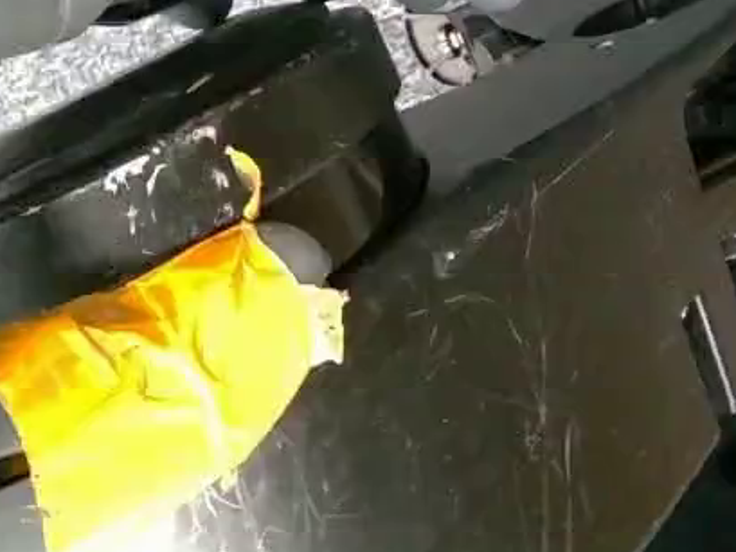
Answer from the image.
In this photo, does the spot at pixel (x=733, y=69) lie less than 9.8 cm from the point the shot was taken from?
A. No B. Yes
A.
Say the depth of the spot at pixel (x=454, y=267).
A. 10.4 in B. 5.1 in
B.
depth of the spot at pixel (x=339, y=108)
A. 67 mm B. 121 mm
B.
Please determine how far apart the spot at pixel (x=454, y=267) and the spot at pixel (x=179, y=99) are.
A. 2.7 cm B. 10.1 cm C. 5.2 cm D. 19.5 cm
C.
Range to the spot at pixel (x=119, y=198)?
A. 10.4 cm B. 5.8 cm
A.
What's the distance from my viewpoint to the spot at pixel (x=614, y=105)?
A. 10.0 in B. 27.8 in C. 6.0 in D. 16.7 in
C.
